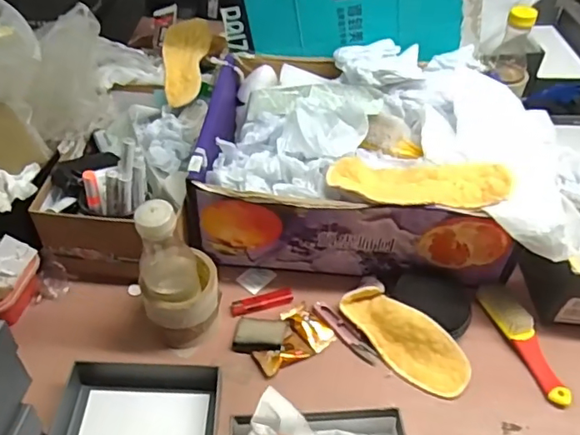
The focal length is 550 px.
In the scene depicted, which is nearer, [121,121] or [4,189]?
[4,189]

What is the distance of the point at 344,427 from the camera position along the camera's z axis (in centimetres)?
52.8

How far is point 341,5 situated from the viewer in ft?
2.605

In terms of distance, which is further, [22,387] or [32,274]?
[32,274]

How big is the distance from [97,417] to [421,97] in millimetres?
551

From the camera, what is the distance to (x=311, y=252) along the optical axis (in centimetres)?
70.2

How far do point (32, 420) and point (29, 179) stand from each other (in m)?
0.309

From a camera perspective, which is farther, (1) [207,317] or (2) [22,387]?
(1) [207,317]

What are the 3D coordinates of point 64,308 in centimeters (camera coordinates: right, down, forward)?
(-29.2, 11.8, 70.2)

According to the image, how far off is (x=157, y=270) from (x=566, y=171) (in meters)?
0.616

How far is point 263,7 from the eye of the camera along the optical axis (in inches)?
31.61

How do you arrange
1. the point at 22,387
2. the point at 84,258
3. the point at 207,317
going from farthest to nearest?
the point at 84,258, the point at 207,317, the point at 22,387

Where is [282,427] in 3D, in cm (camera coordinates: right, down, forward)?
(-0.7, 18.7, 49.5)

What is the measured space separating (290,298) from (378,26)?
1.360ft

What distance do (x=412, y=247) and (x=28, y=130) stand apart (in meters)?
0.520

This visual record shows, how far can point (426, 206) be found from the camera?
2.050 feet

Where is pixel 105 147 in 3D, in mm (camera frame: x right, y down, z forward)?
(-270, -102, 795)

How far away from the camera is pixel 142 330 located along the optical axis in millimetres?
647

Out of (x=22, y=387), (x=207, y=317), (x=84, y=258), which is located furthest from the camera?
(x=84, y=258)

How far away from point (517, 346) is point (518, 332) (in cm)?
1.7

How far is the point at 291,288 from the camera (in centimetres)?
71.3

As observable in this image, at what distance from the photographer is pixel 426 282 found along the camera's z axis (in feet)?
2.217

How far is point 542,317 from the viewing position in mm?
705
